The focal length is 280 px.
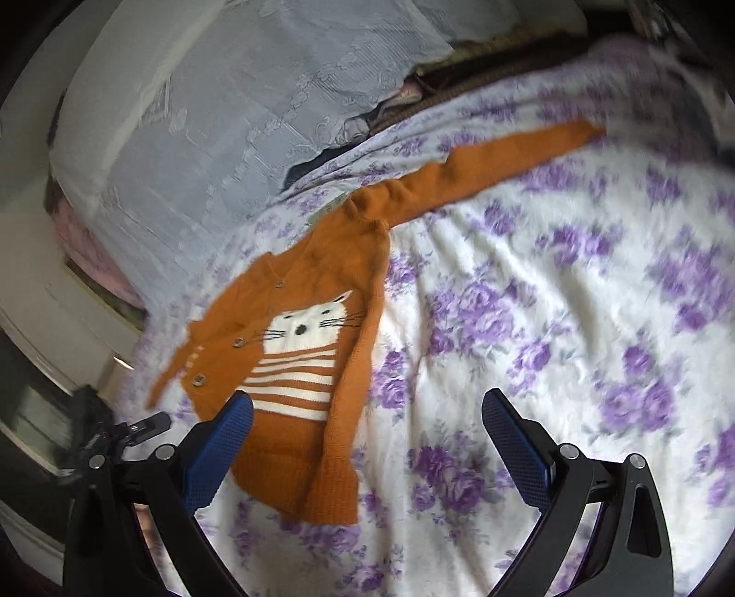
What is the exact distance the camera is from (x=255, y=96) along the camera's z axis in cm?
55.3

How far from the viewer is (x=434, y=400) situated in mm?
149

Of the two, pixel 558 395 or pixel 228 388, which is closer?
pixel 558 395

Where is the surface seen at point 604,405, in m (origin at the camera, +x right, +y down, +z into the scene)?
(0.103, 0.041, 0.087)

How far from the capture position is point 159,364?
0.565 metres

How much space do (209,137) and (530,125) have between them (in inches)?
32.45

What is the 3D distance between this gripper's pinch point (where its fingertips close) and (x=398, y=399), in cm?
4.1

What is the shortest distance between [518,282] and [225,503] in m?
0.270

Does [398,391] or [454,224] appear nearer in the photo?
[398,391]

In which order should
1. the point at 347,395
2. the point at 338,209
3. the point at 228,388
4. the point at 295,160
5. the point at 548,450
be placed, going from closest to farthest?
the point at 548,450, the point at 347,395, the point at 228,388, the point at 338,209, the point at 295,160

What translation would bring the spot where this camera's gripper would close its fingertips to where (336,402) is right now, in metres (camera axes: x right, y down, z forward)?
(-0.019, 0.014, 0.023)

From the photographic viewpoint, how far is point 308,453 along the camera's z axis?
0.151m

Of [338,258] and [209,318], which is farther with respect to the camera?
[209,318]

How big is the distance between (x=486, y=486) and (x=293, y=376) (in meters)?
0.136

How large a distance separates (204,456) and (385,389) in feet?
0.398

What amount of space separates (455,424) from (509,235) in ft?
0.443

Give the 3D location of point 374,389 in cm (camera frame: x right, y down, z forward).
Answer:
(0.3, 4.8, 17.5)

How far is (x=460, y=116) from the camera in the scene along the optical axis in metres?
0.333

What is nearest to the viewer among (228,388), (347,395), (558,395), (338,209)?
(558,395)

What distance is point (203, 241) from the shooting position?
34.37 inches

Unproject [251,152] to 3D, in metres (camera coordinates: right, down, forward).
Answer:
(-0.342, -0.467, 0.676)

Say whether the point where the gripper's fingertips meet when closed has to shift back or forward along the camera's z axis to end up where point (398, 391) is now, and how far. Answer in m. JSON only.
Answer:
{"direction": "forward", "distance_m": 0.038}

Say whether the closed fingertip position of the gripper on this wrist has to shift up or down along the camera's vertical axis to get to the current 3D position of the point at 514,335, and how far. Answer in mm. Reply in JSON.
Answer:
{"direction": "up", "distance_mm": 24}

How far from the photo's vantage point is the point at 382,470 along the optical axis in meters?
0.139

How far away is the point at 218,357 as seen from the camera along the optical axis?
223mm

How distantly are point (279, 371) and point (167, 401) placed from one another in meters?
0.322

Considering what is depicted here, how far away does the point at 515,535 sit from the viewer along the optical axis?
7.8 cm
